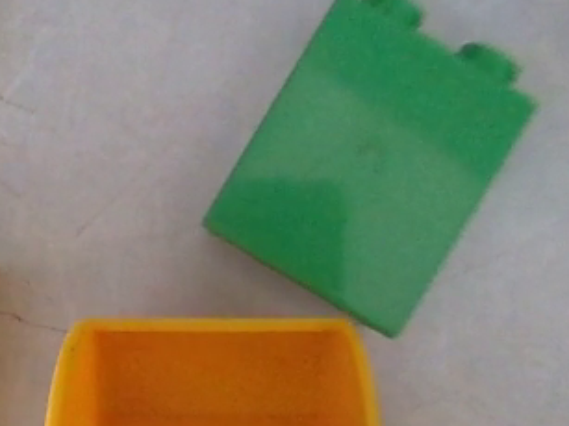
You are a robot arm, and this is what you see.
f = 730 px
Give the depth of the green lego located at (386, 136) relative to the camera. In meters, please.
0.099 m
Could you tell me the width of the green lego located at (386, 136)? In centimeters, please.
3.1 cm
